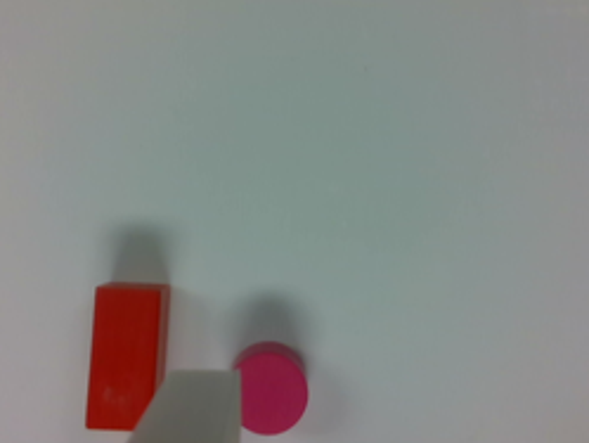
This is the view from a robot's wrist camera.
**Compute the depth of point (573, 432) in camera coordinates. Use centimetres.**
32.7

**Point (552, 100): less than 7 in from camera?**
no

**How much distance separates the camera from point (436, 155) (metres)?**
0.331

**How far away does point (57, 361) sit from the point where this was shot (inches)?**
13.0

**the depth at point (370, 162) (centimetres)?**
33.1

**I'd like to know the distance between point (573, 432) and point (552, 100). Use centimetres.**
14.7

